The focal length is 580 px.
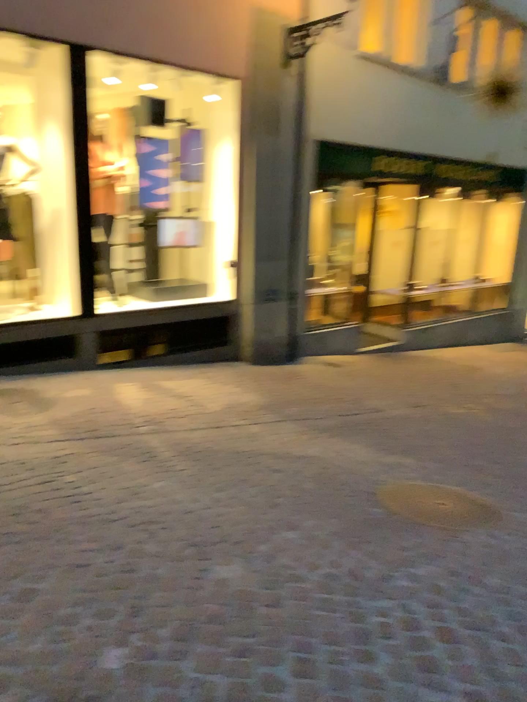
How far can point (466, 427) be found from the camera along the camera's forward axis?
4.94m

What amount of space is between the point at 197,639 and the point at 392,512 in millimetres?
1497

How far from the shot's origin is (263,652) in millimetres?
1882

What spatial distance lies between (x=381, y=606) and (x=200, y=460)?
169 centimetres

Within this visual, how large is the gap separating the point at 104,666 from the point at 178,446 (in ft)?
7.02

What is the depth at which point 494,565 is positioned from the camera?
103 inches

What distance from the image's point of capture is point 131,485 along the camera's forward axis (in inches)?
124

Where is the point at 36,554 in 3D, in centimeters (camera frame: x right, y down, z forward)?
(-92, 86, 236)

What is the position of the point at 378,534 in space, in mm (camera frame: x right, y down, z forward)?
(565, 931, 2826)

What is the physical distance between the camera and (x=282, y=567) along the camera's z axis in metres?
2.42

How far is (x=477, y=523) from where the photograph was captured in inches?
121

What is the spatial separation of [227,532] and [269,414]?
2.25m

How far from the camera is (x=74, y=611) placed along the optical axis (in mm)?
2008

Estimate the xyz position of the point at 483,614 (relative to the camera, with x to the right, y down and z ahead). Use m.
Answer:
(0.84, 1.03, 2.21)

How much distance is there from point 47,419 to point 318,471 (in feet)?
6.45

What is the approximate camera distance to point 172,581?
7.38 feet

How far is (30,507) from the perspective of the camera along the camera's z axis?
109 inches
